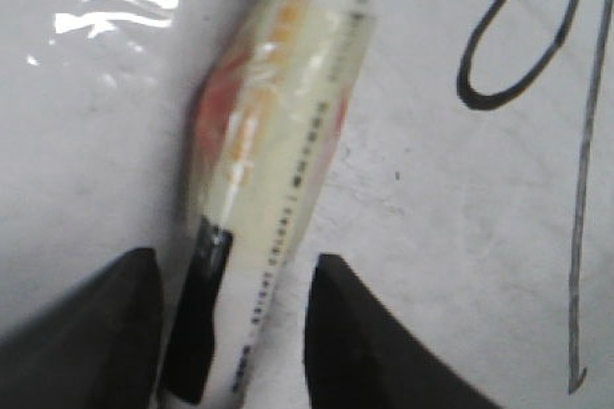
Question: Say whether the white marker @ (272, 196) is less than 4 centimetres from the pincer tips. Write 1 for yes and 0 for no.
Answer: 1

